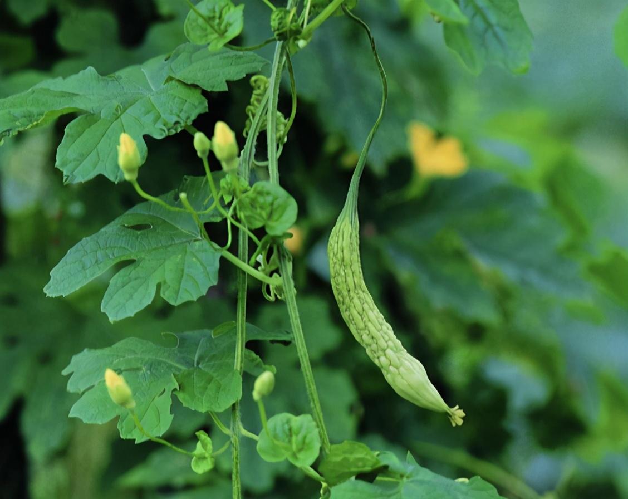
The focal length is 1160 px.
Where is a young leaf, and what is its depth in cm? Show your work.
Position in the image: (155, 380)
Opposite edges: (69, 390), (236, 371)
Span in the image = √((236 - 69)² + (390 - 371)²) = 168 px
Actual span ≈ 8.3 cm
Distance from the camera = focal length · actual span / span in the image = 1160 · 8.3 / 168 = 57.3 cm
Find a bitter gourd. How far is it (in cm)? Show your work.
Position in the image: (364, 304)
Opposite edges: (346, 12), (406, 399)
Span in the image = √((406 - 346)² + (399 - 12)²) = 392 px
Actual span ≈ 18.8 cm
Distance from the camera = focal length · actual span / span in the image = 1160 · 18.8 / 392 = 55.6 cm
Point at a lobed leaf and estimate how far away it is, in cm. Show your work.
Position in the image: (151, 254)
Opposite edges: (47, 294), (221, 216)
Span in the image = √((221 - 47)² + (294 - 216)²) = 191 px
Actual span ≈ 9.4 cm
Distance from the camera = focal length · actual span / span in the image = 1160 · 9.4 / 191 = 57.1 cm
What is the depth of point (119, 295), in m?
0.557
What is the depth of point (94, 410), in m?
0.556
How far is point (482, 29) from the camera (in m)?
0.698
